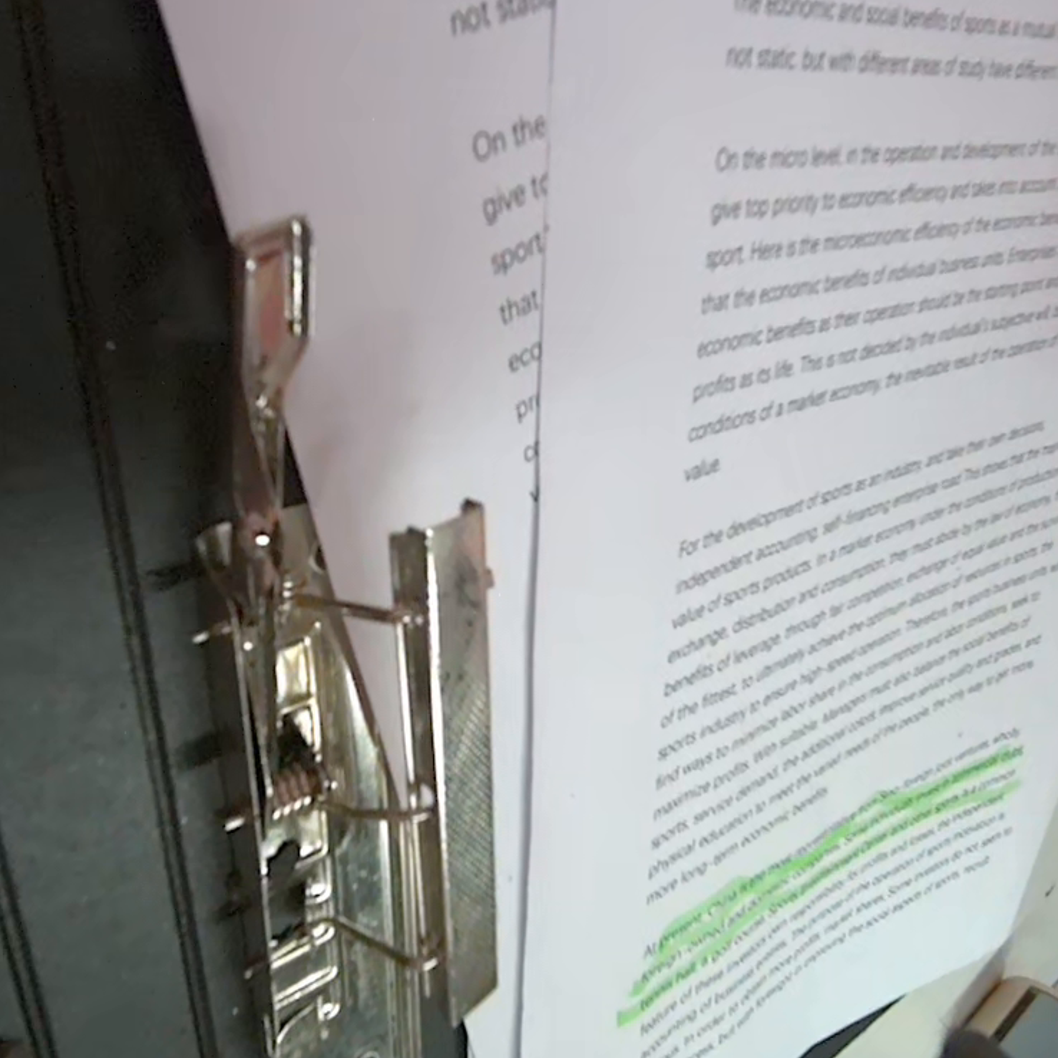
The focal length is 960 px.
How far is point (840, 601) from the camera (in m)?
0.200
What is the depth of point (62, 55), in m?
0.088
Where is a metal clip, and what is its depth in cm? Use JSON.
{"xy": [364, 853], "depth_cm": 14.2}
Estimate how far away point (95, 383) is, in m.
0.099
